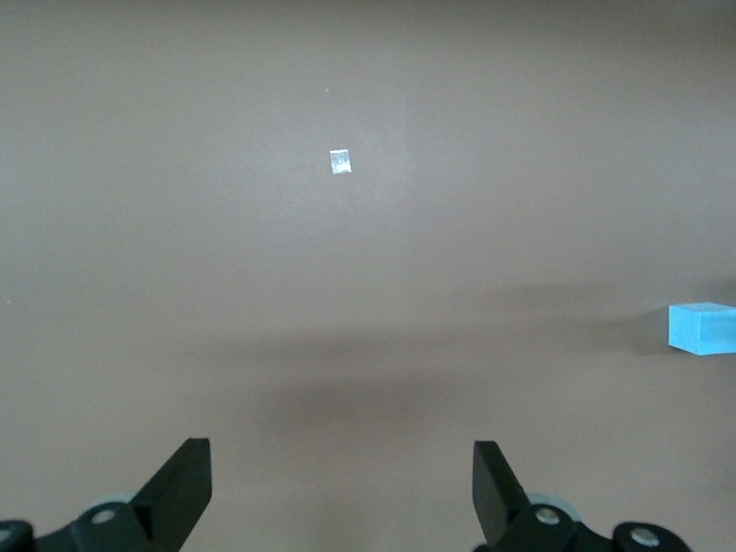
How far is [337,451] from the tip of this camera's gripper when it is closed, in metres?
0.505

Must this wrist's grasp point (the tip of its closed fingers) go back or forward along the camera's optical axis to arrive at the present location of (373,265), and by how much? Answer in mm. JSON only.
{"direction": "forward", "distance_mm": 445}

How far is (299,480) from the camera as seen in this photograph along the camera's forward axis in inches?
25.02

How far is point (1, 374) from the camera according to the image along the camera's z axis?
0.597 metres

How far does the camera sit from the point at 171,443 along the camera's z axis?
61.9cm

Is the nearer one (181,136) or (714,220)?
(181,136)

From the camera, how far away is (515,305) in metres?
0.626

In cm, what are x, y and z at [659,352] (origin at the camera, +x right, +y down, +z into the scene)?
(42.1, 10.5, 64.6)

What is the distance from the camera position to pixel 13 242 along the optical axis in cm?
57.9

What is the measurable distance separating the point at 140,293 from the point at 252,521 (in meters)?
0.360

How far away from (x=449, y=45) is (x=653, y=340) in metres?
0.507

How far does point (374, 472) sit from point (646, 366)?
1.400ft

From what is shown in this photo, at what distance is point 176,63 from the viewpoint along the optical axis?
0.567 m

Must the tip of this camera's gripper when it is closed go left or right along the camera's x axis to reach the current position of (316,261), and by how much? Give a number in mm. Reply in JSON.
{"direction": "left", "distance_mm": 64}

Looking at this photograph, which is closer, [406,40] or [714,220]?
[406,40]

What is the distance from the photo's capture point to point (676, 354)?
64.8 cm

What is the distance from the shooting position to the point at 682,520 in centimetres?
67.7

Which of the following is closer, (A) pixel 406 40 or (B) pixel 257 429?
(A) pixel 406 40

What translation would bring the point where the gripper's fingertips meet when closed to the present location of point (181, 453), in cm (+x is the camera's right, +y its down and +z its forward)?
(-5.3, -0.4, -1.6)

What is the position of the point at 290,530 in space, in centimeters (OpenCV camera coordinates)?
(-11.8, 36.3, 64.3)

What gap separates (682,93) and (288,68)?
537 millimetres

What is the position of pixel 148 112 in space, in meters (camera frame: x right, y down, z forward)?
(-0.288, -0.218, 0.572)

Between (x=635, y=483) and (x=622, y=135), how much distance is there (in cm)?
51.2

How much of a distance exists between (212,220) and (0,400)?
38.0 cm

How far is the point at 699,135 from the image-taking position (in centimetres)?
61.5
